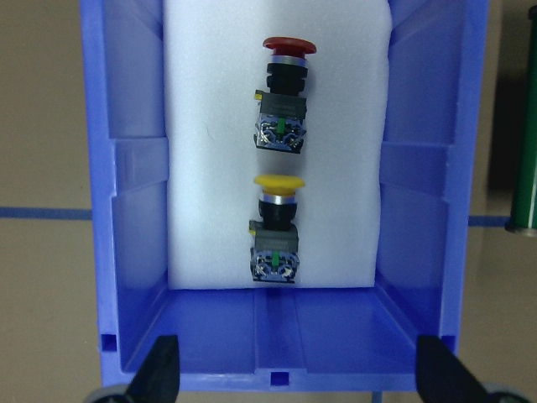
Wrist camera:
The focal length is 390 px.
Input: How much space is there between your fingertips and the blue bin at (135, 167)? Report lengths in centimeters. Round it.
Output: roughly 14 centimeters
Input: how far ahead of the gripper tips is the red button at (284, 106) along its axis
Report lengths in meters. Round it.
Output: roughly 0.12 meters
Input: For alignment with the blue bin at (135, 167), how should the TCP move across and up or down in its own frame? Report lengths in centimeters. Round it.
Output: 9 centimeters left, 7 centimeters up
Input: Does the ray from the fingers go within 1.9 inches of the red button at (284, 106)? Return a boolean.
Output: false
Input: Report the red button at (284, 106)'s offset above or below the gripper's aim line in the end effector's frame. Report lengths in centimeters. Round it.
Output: 11 centimeters up
